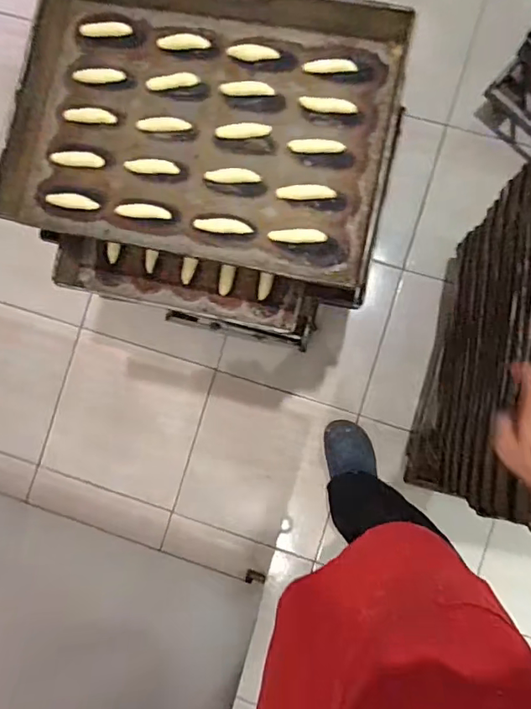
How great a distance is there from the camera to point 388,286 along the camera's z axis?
1313 mm

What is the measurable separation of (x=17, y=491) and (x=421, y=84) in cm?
155.2

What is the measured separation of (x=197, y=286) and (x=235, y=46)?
34.7cm

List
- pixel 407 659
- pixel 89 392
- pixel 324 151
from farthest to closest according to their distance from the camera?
pixel 89 392
pixel 324 151
pixel 407 659

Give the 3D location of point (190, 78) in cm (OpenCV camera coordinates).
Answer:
(-10.9, -39.7, 71.1)

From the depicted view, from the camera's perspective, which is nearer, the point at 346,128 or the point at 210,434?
the point at 346,128

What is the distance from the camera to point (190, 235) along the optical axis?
0.71m

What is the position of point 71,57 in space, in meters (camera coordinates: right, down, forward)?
(-0.287, -0.439, 0.734)

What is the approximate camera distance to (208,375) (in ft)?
4.54

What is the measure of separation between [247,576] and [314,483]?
30.6 centimetres

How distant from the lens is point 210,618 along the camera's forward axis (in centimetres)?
134.3

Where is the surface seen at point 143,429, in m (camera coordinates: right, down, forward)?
(-0.340, 0.209, 1.428)

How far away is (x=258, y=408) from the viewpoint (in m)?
1.37

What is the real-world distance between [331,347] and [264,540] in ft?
1.78

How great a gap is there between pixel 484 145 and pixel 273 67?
0.83 metres

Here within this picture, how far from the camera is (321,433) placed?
133.2cm

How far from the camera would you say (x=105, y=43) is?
0.73 metres

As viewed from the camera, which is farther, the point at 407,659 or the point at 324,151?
the point at 324,151

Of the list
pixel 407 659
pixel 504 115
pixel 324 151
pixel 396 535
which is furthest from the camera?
pixel 504 115

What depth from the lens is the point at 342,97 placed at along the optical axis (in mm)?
685

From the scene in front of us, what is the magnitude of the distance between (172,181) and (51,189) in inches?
7.06

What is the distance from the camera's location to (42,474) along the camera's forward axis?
144.4 cm

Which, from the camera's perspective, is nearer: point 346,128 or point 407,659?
point 407,659
